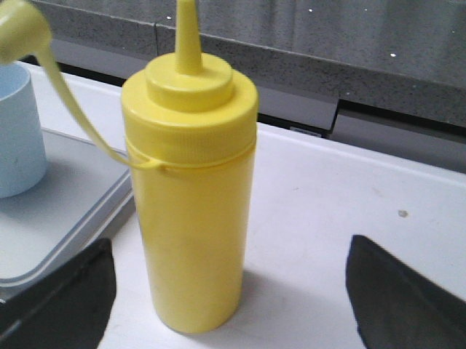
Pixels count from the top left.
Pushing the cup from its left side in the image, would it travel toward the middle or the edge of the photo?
The middle.
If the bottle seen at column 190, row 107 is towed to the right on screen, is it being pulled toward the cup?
No.
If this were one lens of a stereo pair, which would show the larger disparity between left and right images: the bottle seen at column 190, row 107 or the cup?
The bottle.
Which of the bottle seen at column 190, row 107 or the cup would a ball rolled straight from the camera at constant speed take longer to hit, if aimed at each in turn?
The cup.
